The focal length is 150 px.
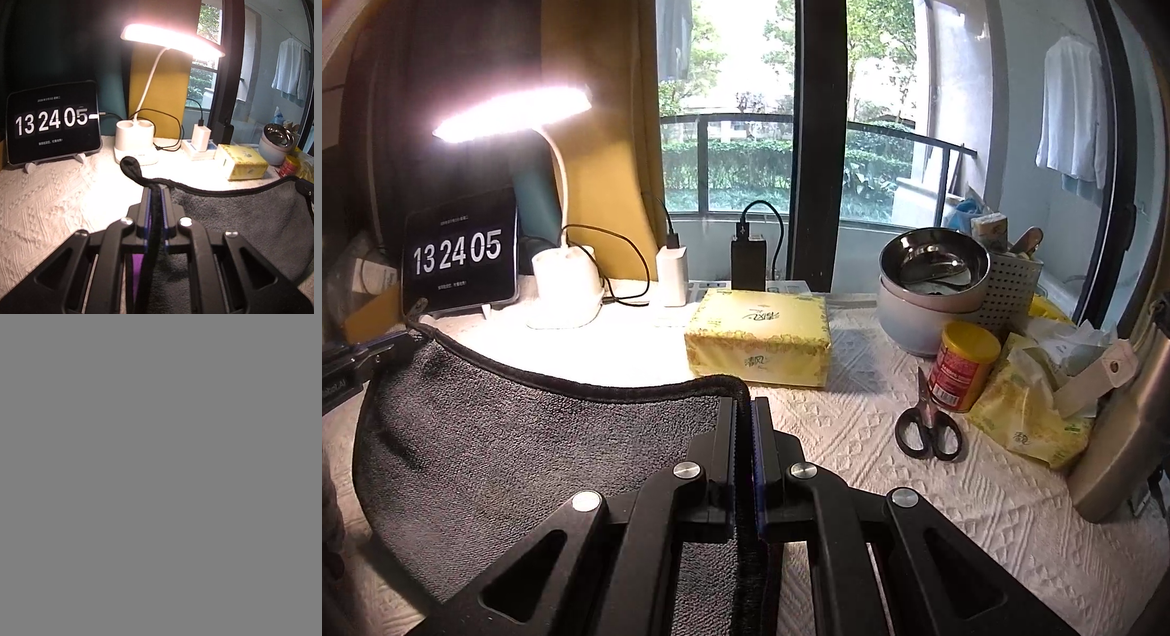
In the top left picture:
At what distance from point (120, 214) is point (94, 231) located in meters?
0.050

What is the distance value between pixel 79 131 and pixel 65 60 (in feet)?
0.629

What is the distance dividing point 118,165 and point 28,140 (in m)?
0.227

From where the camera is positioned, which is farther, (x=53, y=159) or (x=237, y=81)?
(x=237, y=81)

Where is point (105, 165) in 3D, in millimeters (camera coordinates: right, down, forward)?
(-111, 18, 305)

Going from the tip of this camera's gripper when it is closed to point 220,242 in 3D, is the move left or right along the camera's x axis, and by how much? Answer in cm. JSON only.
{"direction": "right", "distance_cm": 3.7}

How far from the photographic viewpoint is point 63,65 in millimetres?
259

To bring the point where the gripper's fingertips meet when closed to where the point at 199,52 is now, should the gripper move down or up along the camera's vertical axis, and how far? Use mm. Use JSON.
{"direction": "up", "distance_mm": 197}

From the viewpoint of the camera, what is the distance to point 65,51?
239 mm

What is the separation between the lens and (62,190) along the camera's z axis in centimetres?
22.2

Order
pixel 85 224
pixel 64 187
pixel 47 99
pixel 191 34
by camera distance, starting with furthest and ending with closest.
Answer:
pixel 47 99
pixel 64 187
pixel 85 224
pixel 191 34

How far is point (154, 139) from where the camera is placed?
1.380 ft

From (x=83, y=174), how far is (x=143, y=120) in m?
0.188

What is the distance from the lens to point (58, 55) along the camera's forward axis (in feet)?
0.783

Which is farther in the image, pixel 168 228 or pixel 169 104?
pixel 169 104

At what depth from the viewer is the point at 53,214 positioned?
17.7 cm

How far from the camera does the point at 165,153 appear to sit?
1.259 ft

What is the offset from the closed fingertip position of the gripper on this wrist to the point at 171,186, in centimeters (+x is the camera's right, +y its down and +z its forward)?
(1.8, -0.3, 2.1)

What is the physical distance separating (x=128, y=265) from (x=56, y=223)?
12.4cm

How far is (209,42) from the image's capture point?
0.494ft

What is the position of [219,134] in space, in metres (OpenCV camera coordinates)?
(0.172, -0.063, 0.383)

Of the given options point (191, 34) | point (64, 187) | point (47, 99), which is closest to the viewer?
point (191, 34)

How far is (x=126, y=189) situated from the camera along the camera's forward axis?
0.255 metres

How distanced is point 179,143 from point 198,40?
0.292m

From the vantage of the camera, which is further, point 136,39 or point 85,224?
point 85,224

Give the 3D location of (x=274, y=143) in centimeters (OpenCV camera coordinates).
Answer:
(36.1, -4.0, 34.8)

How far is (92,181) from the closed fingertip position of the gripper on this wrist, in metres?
0.173
